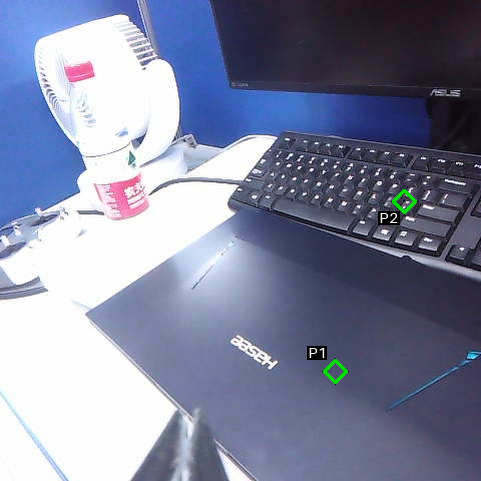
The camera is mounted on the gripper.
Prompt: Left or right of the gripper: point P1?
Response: Right.

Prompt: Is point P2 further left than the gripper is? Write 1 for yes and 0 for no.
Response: 0

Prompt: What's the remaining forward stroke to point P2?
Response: About 379 mm.

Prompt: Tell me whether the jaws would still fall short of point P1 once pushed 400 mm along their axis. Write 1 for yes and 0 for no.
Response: 0

